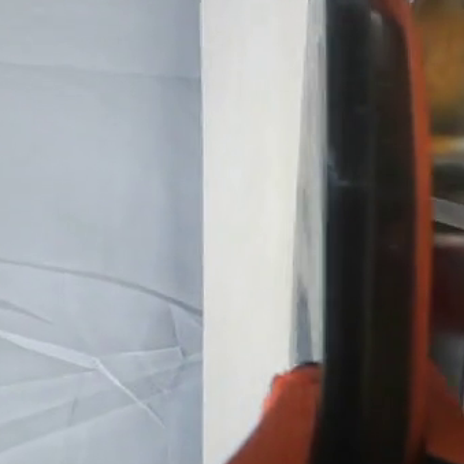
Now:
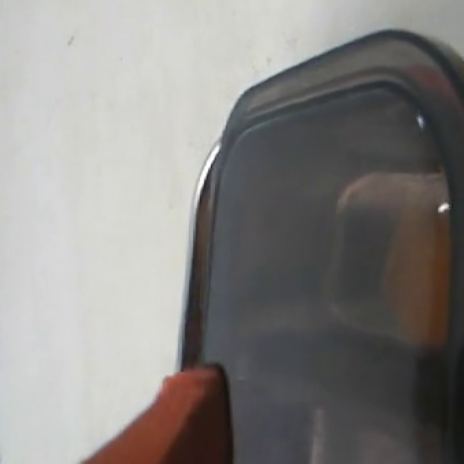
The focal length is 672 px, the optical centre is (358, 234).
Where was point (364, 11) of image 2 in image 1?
out of view
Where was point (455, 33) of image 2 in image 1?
out of view
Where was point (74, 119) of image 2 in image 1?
out of view
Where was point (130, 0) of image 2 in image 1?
out of view
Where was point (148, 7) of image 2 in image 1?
out of view
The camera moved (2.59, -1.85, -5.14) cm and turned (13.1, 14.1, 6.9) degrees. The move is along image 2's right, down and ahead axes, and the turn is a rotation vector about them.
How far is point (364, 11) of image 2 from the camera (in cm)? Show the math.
Match in image 1: out of view, so can't triangulate
Estimated depth ≈ 26.9 cm
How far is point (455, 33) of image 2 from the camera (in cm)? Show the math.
Match in image 1: out of view, so can't triangulate
Estimated depth ≈ 23.8 cm
